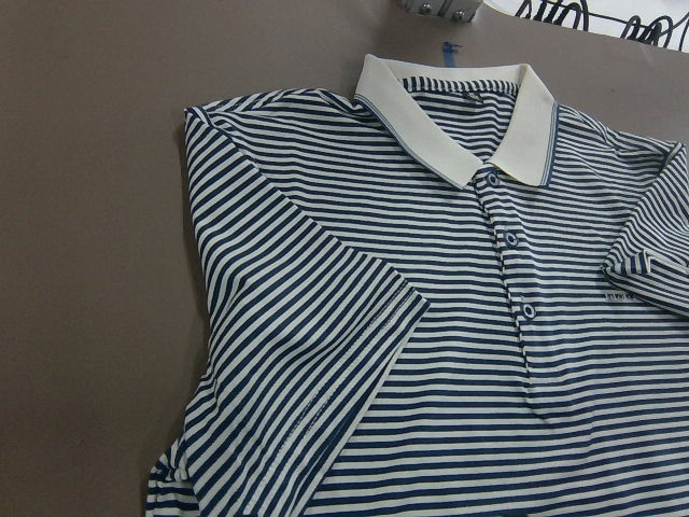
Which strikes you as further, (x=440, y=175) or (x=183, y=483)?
(x=440, y=175)

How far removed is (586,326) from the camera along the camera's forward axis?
33.9 centimetres

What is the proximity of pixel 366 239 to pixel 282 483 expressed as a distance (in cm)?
14.7

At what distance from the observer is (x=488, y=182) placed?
0.36 meters

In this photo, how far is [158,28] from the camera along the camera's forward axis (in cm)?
32.7

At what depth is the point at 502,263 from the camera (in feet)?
1.09

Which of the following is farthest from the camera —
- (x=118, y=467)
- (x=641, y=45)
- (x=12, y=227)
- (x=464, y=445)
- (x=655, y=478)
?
(x=641, y=45)

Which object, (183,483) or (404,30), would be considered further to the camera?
(404,30)

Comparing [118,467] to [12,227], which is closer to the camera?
[118,467]

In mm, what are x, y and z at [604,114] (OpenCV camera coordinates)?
(239, -135, 460)

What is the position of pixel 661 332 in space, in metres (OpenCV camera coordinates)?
(0.229, 0.051, 0.361)

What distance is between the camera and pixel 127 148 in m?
0.28

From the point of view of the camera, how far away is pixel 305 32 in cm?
37.2

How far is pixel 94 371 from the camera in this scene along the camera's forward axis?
23.0 cm

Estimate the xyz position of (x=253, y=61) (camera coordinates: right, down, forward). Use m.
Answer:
(-0.063, -0.137, 0.343)

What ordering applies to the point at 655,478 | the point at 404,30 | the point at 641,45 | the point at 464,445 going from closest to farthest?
the point at 464,445 < the point at 655,478 < the point at 404,30 < the point at 641,45

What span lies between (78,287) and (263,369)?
9.9cm

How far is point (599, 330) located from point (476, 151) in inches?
6.05

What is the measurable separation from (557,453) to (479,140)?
0.22 metres

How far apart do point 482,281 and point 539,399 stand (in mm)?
79

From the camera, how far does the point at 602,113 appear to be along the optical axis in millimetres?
459

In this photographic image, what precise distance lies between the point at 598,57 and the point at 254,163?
393mm

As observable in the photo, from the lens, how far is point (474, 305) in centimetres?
31.5
